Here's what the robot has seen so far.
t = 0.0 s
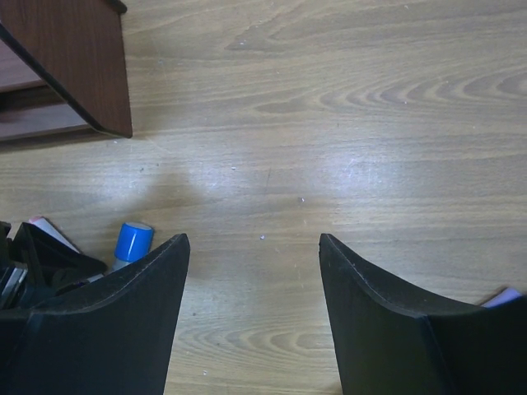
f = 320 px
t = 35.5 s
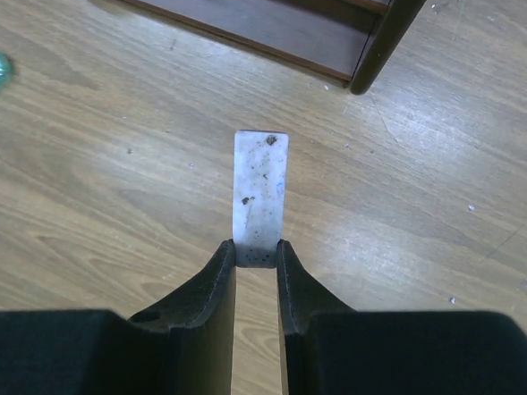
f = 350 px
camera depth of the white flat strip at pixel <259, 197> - 13.6 cm
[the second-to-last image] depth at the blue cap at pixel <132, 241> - 28.7 cm
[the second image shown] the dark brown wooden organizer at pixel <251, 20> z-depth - 17.3 cm
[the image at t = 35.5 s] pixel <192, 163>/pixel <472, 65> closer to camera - pixel <472, 65>
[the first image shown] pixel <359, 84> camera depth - 28.0 cm
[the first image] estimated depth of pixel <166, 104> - 30.6 cm
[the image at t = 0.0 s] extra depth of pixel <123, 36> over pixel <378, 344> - 24.1 cm
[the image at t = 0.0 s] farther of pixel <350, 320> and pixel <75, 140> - pixel <75, 140>
